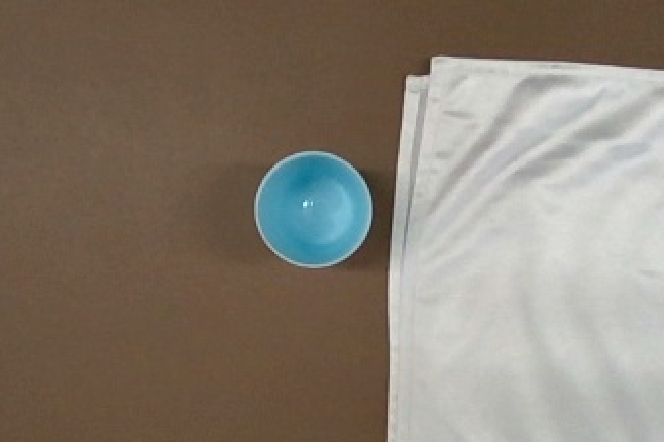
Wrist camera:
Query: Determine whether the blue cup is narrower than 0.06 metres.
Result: No.
